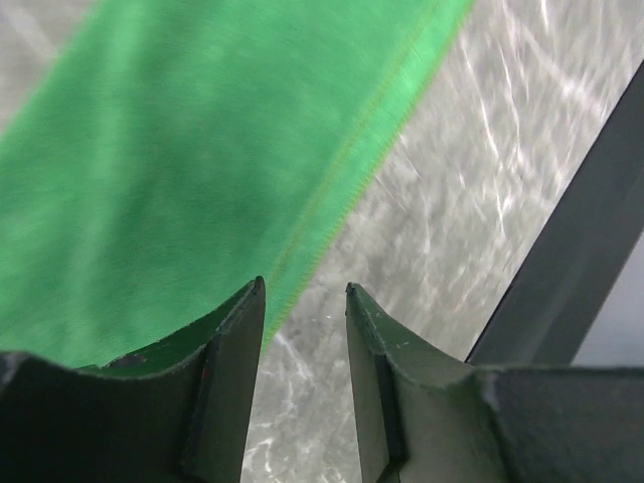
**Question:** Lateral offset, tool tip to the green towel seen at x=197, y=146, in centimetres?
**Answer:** 5.5 centimetres left or so.

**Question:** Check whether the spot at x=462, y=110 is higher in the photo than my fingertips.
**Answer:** Yes.

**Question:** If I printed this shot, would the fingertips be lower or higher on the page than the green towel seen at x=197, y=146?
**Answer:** The fingertips are lower in the shot.

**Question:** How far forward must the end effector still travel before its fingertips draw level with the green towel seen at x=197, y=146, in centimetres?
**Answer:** 7.5 centimetres.

